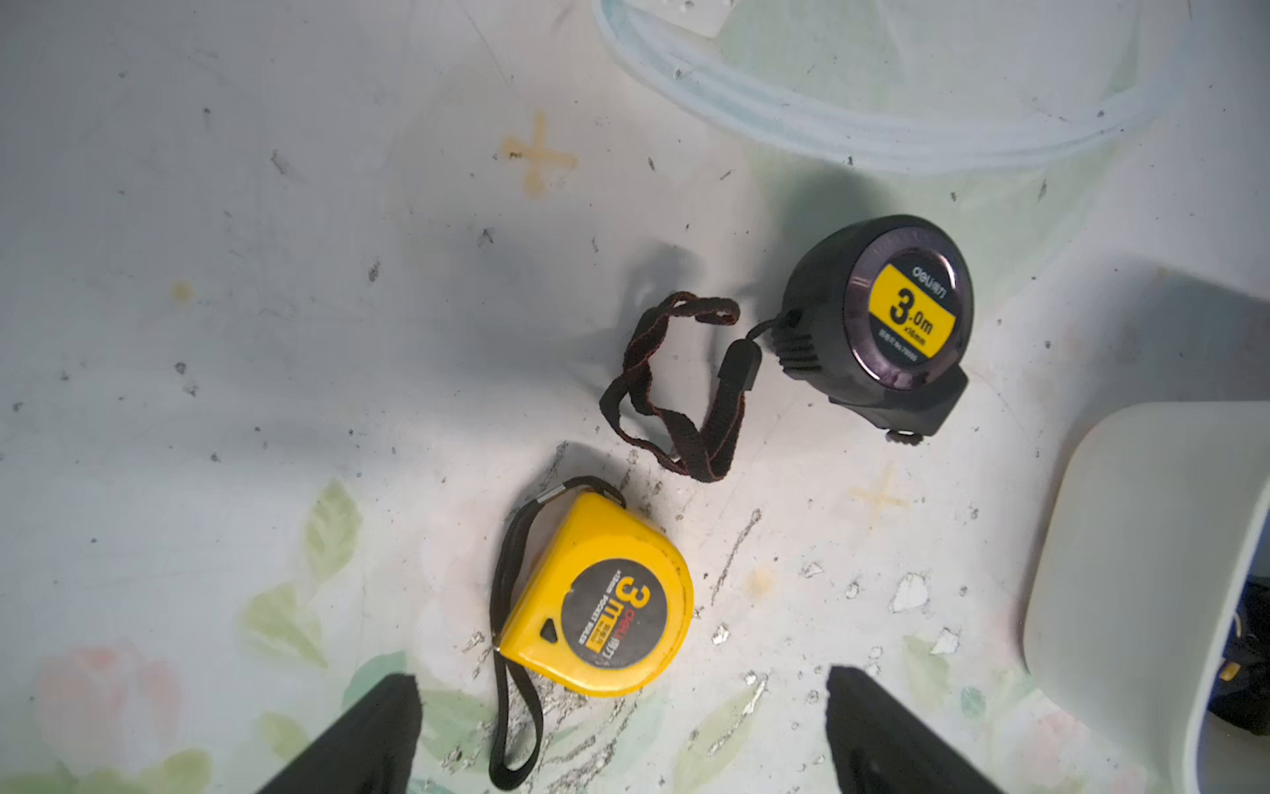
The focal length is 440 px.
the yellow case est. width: 5.4 centimetres
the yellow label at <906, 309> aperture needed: 1.6 centimetres
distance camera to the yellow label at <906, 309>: 14.1 centimetres
